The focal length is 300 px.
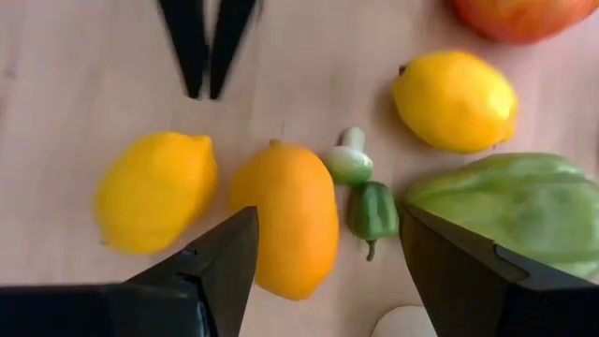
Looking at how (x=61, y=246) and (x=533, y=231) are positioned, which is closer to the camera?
(x=533, y=231)

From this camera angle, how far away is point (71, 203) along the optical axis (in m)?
0.173

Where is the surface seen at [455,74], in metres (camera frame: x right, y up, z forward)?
(0.078, 0.047, 0.150)

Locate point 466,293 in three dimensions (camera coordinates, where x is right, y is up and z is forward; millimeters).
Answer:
(39, -28, 69)

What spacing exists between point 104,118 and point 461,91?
19.7cm

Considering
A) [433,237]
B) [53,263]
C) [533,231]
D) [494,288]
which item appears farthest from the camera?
[53,263]

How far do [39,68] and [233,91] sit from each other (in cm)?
11.3

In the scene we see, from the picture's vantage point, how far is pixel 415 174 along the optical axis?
19.1cm

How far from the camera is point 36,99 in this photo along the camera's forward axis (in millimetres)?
174

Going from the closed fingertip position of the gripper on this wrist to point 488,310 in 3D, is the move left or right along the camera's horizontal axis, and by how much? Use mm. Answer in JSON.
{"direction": "right", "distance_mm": 29}

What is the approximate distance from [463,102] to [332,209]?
0.085 m

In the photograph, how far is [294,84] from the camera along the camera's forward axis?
7.40 inches

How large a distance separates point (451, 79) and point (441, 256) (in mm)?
105

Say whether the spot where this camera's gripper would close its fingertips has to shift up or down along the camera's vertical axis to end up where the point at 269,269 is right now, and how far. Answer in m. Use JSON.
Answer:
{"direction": "down", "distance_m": 0.025}

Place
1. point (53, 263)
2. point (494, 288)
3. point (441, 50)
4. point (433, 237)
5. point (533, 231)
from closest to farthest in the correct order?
point (494, 288)
point (433, 237)
point (533, 231)
point (53, 263)
point (441, 50)

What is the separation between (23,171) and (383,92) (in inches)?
8.58

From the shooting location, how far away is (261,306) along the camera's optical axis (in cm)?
18.0

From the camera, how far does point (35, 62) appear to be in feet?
0.575

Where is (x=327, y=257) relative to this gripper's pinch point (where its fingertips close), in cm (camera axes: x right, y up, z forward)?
(0.2, -2.0, 2.5)

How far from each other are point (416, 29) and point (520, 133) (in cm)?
9.8

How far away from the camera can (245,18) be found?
3.30 inches

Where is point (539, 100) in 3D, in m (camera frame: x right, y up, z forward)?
(0.162, 0.046, 0.202)

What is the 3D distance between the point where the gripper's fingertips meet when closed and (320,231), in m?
0.023

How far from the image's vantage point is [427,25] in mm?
197

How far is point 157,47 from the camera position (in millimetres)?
182

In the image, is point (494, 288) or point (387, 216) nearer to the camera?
point (494, 288)

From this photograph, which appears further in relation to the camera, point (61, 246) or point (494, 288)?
point (61, 246)
